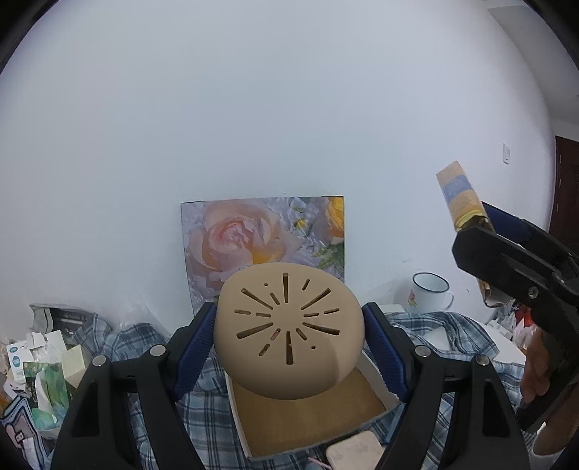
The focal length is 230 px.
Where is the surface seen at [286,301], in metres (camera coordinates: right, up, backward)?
(-0.002, -0.032, -0.108)

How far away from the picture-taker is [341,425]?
242mm

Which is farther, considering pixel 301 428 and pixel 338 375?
pixel 301 428

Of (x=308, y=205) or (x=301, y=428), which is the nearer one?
(x=301, y=428)

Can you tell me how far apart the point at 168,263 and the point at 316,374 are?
381mm

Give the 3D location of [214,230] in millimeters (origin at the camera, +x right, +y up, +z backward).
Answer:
(-126, 8, -368)

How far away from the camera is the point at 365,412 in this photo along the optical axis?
0.261m

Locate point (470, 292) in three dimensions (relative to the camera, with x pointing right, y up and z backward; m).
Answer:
(0.857, -0.261, -0.781)

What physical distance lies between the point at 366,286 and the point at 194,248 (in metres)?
0.414

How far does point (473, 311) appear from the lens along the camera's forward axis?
0.865 metres

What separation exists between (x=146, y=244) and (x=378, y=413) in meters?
0.499

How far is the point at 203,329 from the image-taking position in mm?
83

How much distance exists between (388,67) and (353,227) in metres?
0.408

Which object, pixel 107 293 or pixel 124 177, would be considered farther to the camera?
pixel 107 293

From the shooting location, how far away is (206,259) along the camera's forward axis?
36.7cm

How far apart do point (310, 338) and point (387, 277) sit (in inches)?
20.99

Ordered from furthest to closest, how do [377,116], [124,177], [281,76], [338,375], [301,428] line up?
[377,116] → [281,76] → [124,177] → [301,428] → [338,375]

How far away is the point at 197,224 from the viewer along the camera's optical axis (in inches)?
14.18

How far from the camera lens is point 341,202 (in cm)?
41.5

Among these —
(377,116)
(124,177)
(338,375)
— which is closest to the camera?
(338,375)

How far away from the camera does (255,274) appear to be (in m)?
0.117

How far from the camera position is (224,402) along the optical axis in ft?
0.922

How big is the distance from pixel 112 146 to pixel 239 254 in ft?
1.038
